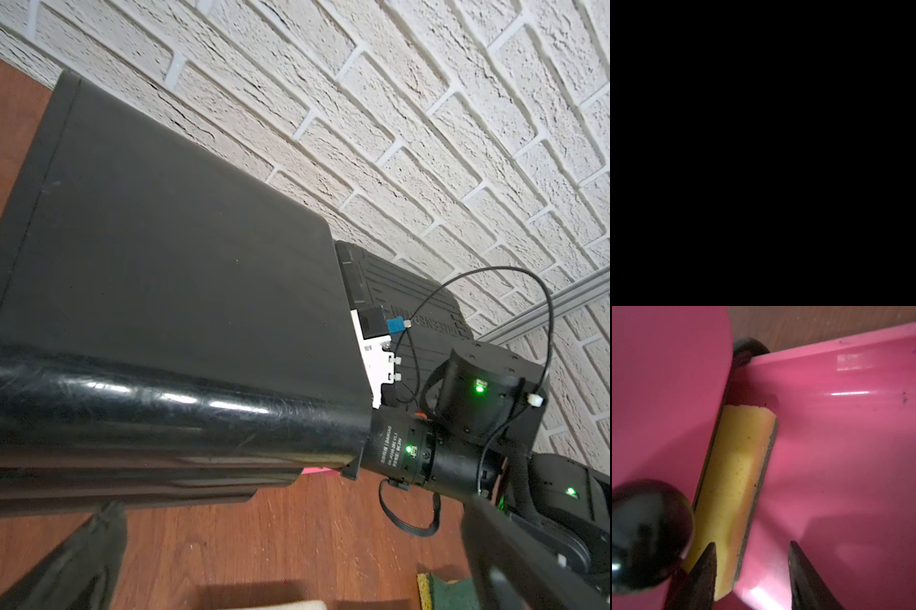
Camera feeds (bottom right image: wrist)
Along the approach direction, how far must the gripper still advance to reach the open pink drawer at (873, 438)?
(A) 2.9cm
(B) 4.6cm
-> A
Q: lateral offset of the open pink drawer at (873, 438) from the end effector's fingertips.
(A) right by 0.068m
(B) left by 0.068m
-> A
